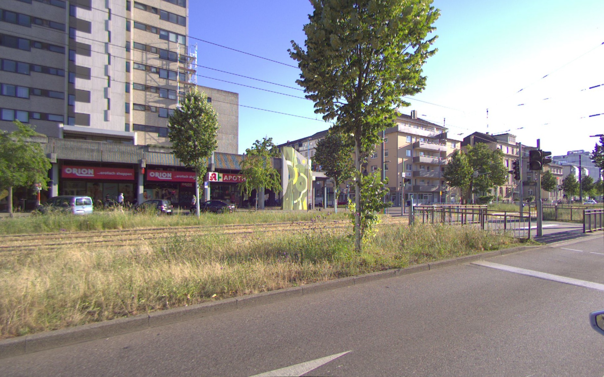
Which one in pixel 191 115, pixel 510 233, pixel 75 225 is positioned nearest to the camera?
pixel 510 233

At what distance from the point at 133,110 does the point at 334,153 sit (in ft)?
112

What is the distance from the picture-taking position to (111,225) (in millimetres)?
13114

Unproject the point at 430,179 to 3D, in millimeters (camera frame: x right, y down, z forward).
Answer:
(26977, -2391, 66050)

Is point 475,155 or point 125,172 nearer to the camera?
point 125,172

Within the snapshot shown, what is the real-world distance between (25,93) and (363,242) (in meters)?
47.0

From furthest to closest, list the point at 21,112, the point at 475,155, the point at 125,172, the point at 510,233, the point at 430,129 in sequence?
the point at 475,155 > the point at 430,129 > the point at 21,112 > the point at 125,172 > the point at 510,233

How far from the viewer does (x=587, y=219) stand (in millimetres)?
13621

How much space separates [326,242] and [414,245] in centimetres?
251

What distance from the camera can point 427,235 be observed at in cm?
848

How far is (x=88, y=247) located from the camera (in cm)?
752

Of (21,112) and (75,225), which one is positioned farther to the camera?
(21,112)

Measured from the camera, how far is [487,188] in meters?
69.0

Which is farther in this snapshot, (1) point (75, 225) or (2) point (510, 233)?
(1) point (75, 225)

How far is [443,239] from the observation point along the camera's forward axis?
28.6 ft

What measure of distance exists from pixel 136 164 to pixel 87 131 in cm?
754

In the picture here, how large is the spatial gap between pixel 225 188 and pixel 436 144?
147ft

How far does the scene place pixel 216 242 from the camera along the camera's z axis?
7.65m

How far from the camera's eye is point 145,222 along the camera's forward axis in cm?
1375

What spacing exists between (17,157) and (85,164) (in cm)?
840

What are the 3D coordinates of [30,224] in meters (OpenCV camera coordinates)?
(-10.43, 1.22, 11.82)

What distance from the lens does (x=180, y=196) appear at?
133 feet

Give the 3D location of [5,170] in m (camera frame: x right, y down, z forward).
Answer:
(-20.91, -1.34, 21.70)
